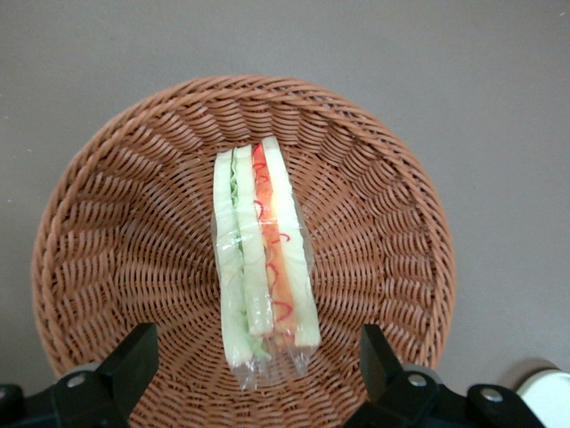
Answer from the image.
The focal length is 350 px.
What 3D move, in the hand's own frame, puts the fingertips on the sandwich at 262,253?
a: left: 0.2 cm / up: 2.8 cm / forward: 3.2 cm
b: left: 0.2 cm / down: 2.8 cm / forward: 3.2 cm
a
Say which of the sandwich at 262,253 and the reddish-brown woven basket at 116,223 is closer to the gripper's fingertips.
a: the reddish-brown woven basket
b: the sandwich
b
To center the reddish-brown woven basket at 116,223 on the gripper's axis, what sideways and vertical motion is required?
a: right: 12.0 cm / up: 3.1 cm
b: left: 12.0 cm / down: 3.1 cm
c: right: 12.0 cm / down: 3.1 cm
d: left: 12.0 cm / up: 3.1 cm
d
